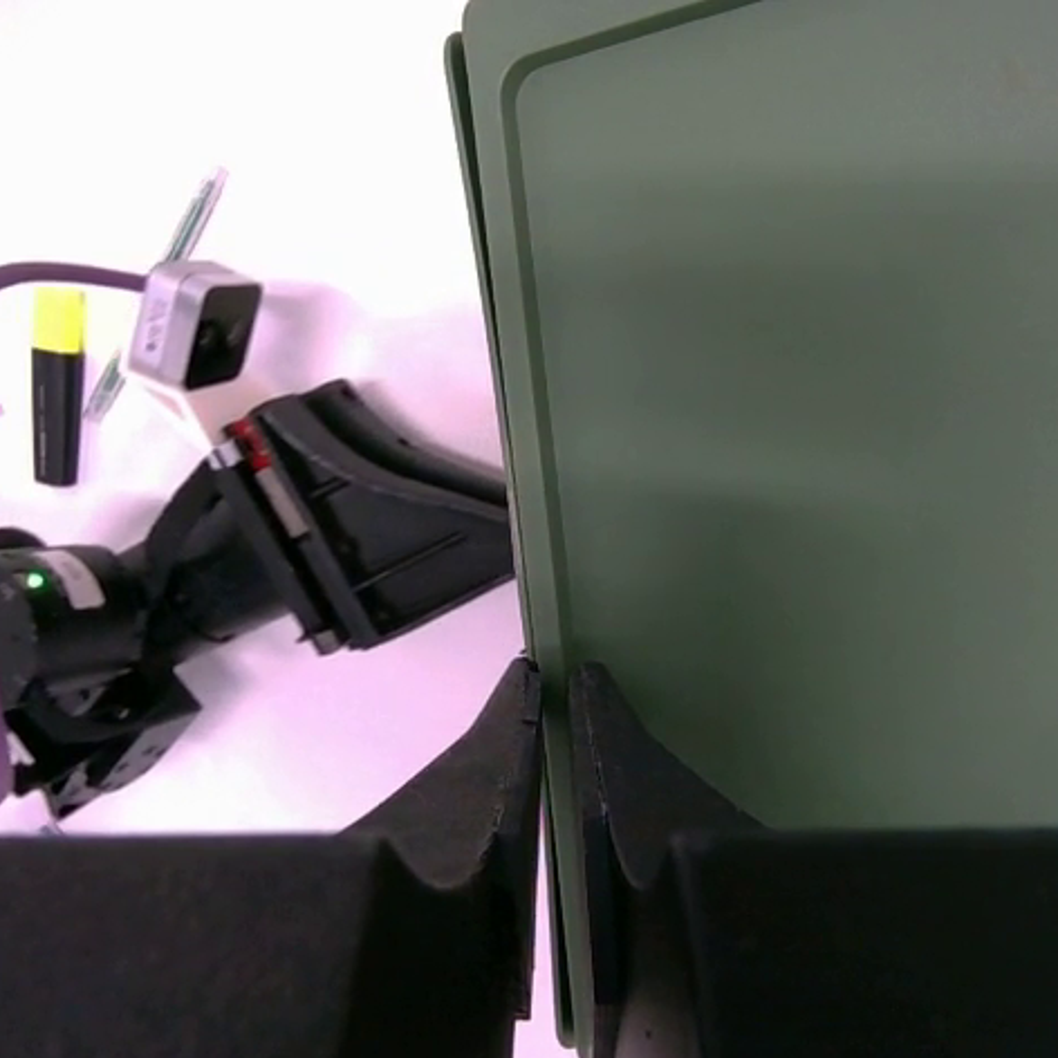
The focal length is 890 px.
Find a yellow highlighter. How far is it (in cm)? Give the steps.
Location: (57, 330)
Edges: (58, 288), (58, 485)
Span in the image = 485 - 288 = 197 px
Physical span: about 10.4 cm
Depth = focal length * physical span / span in the image = 890 * 10.4 / 197 = 47.0 cm
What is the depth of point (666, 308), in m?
0.137
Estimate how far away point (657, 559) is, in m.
0.144
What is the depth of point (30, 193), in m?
0.465
